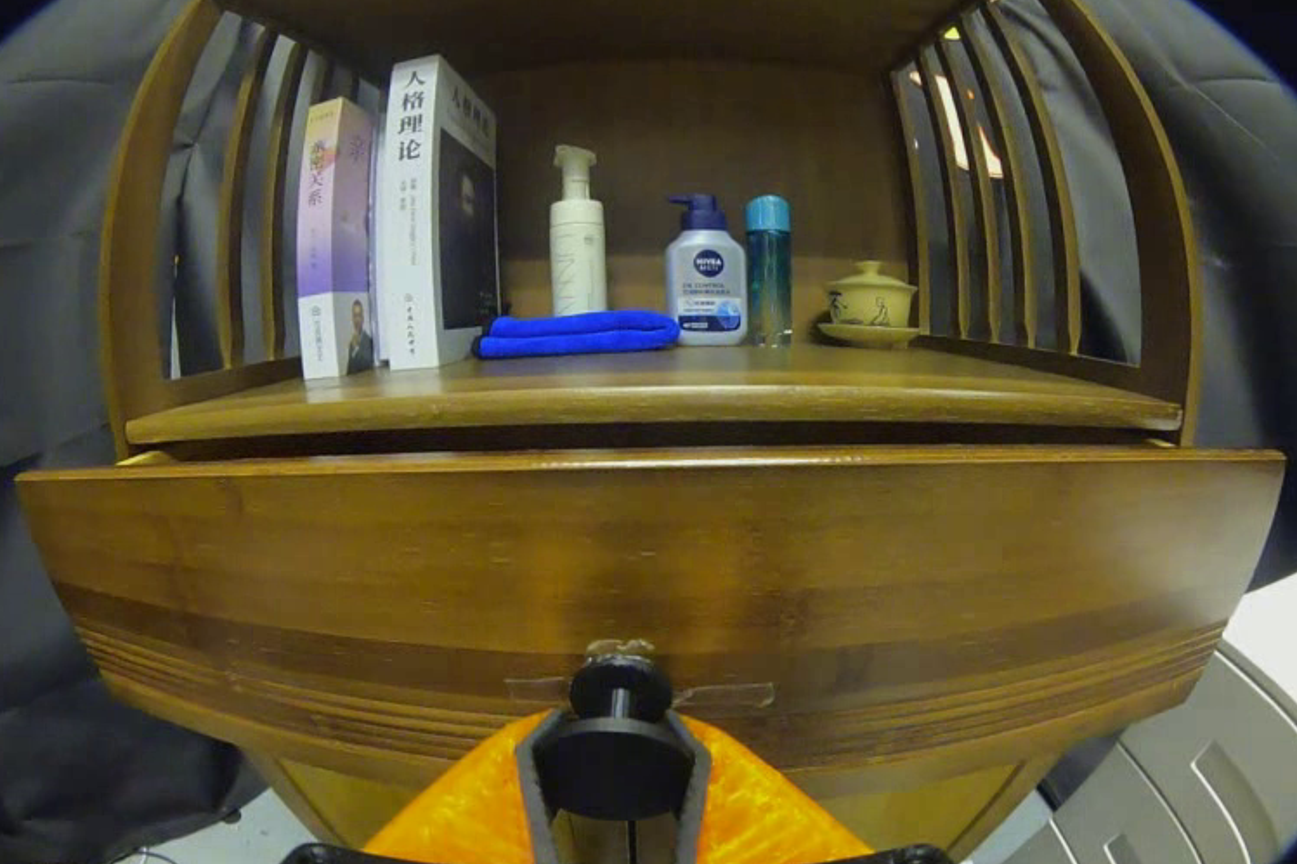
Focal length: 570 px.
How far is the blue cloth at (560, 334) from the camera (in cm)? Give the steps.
Physical span ≈ 13.0 cm
Edge pixels: (482, 339), (679, 327)
Apparent span = sqrt((679 - 482)^2 + (339 - 327)^2) = 197 px
Distance = focal length * physical span / apparent span = 570 * 13.0 / 197 = 37.6 cm
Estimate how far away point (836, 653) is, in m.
0.145
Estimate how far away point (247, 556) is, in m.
0.148
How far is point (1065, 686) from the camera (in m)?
0.148
